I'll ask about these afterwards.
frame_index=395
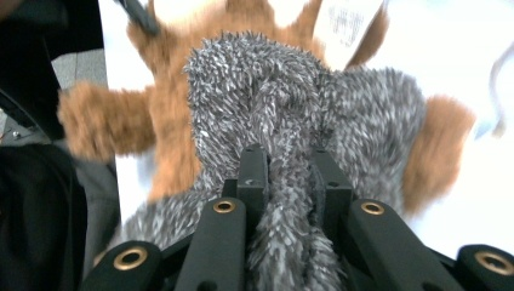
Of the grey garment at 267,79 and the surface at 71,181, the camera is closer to the grey garment at 267,79.
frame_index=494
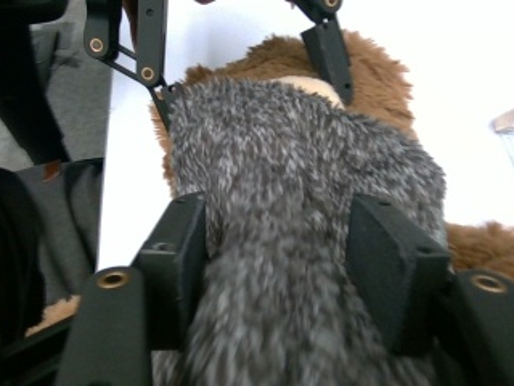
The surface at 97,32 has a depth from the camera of 5.7 inches.
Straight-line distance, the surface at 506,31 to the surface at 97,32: 13.5 inches.
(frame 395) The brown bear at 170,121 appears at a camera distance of 7.3 inches.
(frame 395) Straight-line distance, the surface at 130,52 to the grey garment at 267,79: 11.6 inches.
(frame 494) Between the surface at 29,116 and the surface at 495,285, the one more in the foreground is the surface at 495,285.
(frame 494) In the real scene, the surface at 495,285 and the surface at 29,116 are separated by 19.8 inches, point to point.
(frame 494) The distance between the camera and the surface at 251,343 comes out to 2.6 inches.
